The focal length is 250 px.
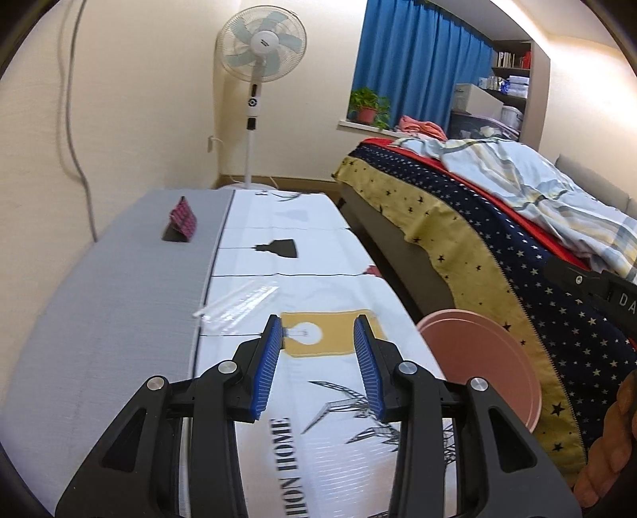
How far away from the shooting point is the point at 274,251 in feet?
1.190

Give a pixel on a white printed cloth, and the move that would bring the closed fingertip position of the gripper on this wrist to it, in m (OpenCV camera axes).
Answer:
[319,255], offset (0.001, -0.042, 0.240)

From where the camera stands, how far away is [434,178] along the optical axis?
1.828 feet

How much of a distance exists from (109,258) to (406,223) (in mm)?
696

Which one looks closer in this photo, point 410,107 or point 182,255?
point 182,255

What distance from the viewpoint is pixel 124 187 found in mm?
376

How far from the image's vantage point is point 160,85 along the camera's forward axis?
1.346 feet

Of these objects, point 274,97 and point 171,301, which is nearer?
point 171,301

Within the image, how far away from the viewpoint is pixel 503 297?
341 millimetres

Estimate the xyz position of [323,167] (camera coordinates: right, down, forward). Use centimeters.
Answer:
(3.3, -61.9, 155.5)

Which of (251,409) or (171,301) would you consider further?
(171,301)

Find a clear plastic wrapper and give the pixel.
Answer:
(239, 305)

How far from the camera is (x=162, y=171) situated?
0.576 metres

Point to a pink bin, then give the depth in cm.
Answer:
(484, 359), 34.4 cm

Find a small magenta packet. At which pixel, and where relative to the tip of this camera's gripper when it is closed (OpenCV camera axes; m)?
[184,217], offset (-0.216, -0.103, 0.219)

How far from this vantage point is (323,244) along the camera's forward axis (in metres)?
0.402

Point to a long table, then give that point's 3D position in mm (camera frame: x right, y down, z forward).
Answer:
(120,303), at (-236, 51, 218)

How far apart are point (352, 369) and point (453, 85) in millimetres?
2799

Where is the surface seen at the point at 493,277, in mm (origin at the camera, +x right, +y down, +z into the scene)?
(318, 31, 364)

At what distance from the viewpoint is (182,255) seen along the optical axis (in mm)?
319

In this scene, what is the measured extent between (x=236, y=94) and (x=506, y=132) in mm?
2319

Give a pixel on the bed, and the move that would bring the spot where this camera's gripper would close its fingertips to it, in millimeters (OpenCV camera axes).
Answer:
[498, 239], offset (325, -72, 226)

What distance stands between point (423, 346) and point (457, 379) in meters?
0.256
